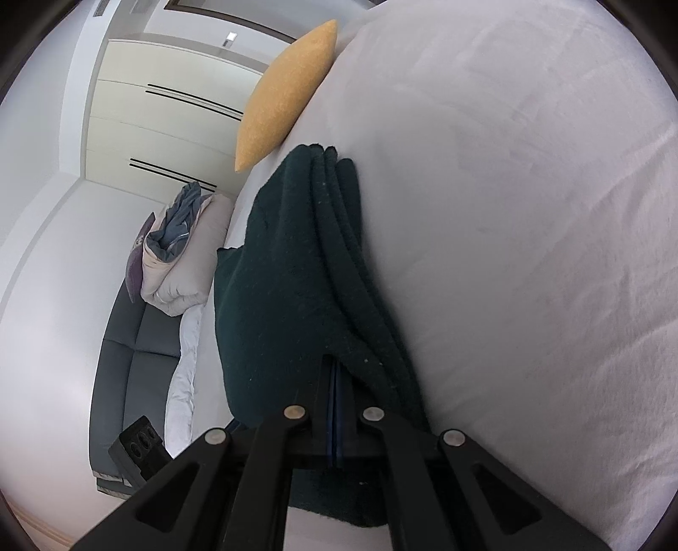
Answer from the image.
what depth is point 163,361 at
a: 137 cm
b: 92 cm
c: 202 cm
d: 62 cm
a

what depth is point 204,305 at
a: 17 cm
b: 64 cm
c: 33 cm
d: 125 cm
d

what depth is point 192,159 at
a: 304 cm
b: 183 cm
b

